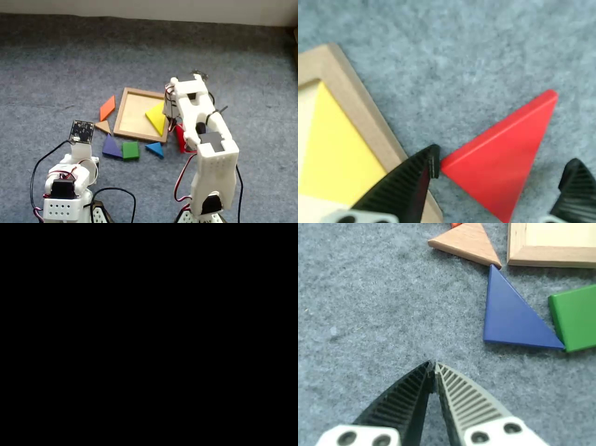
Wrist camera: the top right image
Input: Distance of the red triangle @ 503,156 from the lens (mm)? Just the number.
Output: 108
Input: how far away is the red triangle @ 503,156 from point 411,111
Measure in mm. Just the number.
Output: 52
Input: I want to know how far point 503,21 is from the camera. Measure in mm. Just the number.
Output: 85
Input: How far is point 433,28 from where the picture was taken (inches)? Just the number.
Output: 3.3
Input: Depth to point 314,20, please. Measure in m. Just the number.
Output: 0.081
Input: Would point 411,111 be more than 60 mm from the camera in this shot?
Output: yes
